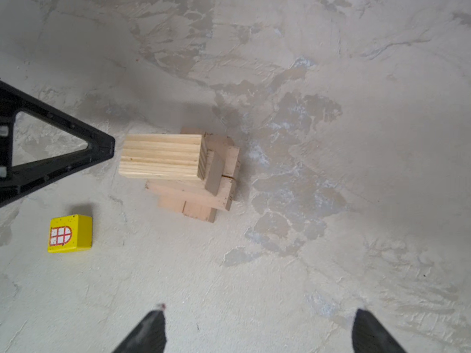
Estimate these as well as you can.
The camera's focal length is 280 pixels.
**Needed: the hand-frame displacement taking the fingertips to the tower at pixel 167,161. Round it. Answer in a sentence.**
Seen from the gripper's frame, the fingertips reach the tower at pixel 167,161 by moving 2 inches to the left, 0 inches up and 5 inches forward.

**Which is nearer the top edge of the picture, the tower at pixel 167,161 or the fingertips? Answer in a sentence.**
The tower at pixel 167,161 is closer to the top edge than the fingertips.

